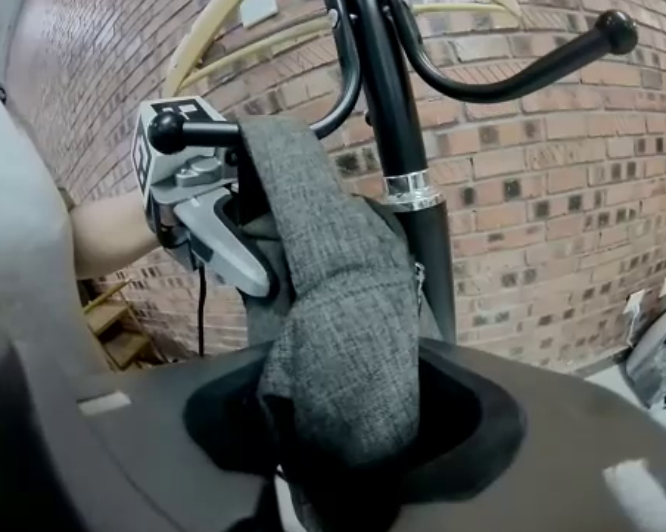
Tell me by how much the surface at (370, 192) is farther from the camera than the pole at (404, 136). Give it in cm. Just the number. 34.1
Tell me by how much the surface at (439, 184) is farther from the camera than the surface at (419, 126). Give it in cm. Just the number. 29.2
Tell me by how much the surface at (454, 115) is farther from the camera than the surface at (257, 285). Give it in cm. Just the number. 20.8
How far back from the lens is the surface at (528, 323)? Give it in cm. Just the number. 52.2
